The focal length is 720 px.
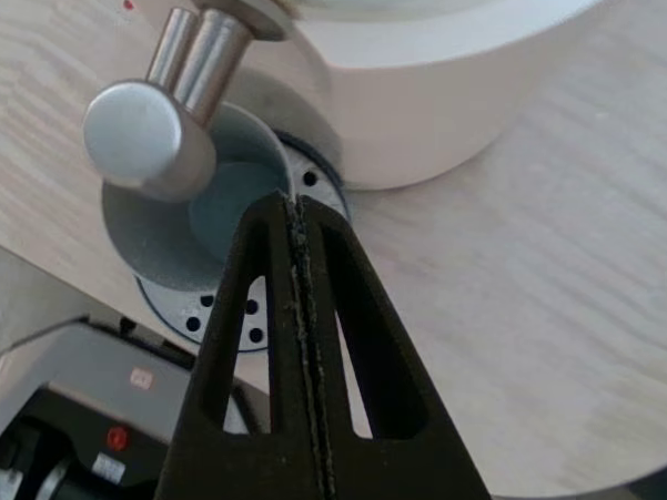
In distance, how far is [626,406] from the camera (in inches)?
17.23

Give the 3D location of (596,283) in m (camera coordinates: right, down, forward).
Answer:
(0.150, 0.019, 0.441)

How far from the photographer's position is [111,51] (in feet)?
1.506

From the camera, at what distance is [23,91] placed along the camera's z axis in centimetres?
46.1

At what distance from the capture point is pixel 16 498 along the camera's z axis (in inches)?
40.67

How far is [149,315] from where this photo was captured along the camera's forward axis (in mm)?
443

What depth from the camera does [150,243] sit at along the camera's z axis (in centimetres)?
28.7

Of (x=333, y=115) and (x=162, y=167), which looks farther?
(x=333, y=115)

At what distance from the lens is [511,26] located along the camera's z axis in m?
0.202

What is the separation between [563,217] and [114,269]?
27.7cm

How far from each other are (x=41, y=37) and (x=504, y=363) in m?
0.366

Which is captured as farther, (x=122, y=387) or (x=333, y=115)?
(x=122, y=387)

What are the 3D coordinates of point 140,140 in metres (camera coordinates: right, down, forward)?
(-0.051, -0.029, 0.181)

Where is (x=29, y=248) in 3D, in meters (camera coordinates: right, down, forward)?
(-0.205, -0.001, 0.456)

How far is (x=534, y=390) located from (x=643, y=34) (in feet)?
0.711

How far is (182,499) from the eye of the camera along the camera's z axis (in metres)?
0.073

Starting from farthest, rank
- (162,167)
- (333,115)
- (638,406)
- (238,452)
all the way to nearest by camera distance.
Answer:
(638,406) → (333,115) → (162,167) → (238,452)

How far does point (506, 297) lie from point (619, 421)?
9.4 centimetres

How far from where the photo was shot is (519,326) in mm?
443

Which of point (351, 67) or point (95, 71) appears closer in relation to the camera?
point (351, 67)

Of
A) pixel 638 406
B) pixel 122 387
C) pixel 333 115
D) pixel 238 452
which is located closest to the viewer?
pixel 238 452

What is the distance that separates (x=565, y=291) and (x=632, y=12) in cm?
16.7

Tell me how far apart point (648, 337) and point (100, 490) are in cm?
84.5
